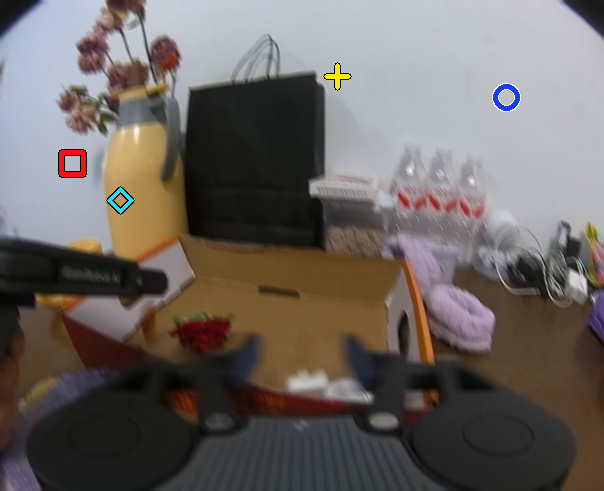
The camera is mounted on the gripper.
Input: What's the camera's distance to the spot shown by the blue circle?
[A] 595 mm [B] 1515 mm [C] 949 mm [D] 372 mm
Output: D
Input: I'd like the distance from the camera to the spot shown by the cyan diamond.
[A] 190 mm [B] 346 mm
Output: B
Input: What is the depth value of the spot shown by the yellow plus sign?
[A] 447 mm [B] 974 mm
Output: A
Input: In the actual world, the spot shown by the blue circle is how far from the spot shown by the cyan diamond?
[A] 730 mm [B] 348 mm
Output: A
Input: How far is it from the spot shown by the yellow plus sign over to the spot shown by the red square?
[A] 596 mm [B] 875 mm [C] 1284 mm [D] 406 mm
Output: B
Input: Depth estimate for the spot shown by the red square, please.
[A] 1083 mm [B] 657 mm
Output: B
